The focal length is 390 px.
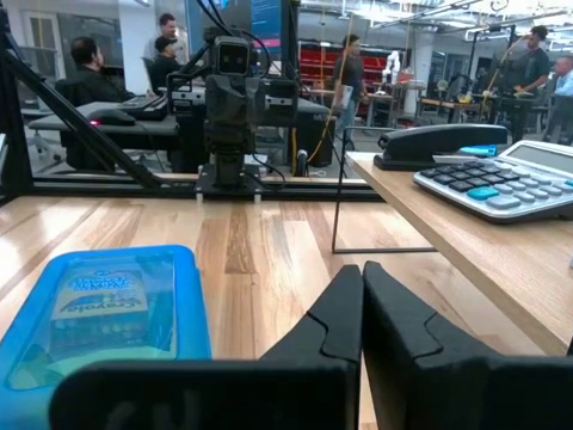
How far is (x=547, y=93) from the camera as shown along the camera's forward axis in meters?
3.915

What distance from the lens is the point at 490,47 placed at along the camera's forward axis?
13.288 ft

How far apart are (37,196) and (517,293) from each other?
775mm

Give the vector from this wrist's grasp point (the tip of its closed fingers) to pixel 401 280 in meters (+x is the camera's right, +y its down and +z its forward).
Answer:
(0.130, 0.066, 0.383)

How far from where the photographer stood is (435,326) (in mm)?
66

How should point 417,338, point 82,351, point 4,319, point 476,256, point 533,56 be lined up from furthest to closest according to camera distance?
point 533,56 > point 4,319 > point 82,351 > point 476,256 > point 417,338

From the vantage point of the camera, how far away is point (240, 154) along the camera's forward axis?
2.402 ft

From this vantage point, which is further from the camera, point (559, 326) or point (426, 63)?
point (426, 63)

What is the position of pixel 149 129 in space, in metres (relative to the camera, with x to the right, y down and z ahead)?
(-0.378, -0.238, 1.112)

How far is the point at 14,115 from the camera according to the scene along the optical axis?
676 mm

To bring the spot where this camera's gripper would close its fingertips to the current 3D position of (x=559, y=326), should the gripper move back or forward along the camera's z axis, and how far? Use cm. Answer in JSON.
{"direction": "forward", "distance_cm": 5.2}

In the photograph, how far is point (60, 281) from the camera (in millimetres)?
364

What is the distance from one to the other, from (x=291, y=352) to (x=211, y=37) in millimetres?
613

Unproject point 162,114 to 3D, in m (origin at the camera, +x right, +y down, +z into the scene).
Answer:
(-0.378, -0.311, 1.228)

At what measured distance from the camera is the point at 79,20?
3995 mm

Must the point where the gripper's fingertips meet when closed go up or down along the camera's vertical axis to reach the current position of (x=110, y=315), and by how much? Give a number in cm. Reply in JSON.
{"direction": "down", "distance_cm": 6.5}

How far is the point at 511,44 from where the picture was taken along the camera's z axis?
397.9cm

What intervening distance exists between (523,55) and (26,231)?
4781 mm

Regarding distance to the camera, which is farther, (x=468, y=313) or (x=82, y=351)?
(x=468, y=313)

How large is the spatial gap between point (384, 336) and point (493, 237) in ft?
0.708

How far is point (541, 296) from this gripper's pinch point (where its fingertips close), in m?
0.132

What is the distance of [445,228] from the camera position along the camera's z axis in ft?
0.859

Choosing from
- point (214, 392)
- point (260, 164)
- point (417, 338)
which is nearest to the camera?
point (214, 392)

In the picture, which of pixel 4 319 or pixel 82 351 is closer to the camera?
pixel 82 351

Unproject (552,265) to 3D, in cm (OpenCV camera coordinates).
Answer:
(15.5, 3.0, 21.2)

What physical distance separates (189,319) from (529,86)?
4.793 metres

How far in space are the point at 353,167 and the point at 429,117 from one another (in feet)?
14.168
